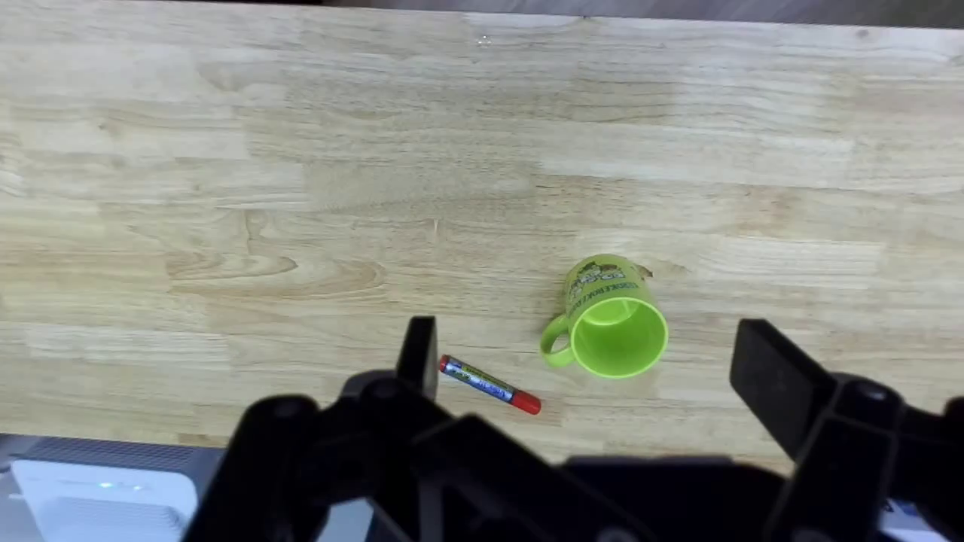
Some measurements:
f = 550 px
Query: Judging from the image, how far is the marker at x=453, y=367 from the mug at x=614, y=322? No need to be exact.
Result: ~18 cm
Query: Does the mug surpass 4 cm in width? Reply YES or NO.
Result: YES
